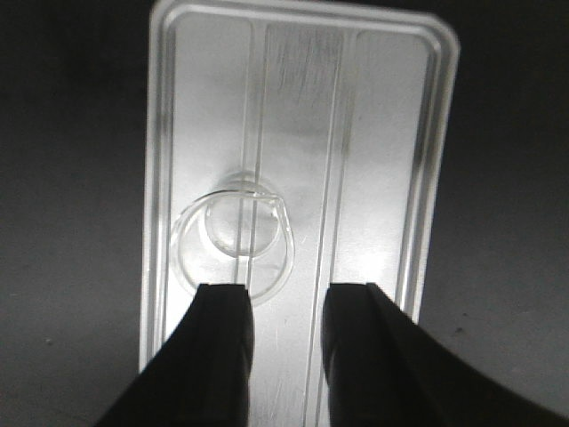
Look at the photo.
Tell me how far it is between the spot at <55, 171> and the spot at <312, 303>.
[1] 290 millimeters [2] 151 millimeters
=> 2
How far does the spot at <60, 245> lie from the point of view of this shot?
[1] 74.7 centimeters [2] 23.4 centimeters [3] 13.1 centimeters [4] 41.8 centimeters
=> 2
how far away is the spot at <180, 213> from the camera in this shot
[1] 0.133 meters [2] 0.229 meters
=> 2
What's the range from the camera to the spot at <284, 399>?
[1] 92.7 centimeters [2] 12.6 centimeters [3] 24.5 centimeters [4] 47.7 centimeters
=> 3
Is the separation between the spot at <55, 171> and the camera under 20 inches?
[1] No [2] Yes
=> 2
